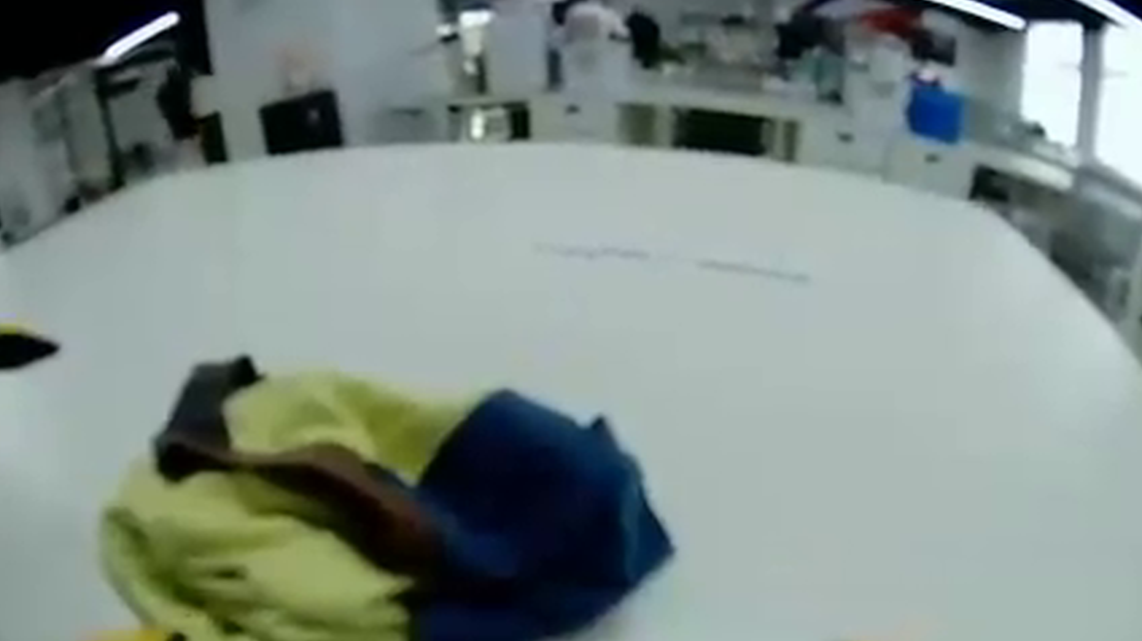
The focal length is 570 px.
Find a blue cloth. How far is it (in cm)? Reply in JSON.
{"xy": [550, 529], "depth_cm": 21.0}
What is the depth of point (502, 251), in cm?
56.5
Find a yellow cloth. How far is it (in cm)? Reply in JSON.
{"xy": [227, 561], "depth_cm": 20.5}
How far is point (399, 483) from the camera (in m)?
0.222
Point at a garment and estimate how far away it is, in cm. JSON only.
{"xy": [335, 529], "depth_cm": 21.4}
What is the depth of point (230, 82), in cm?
263.7
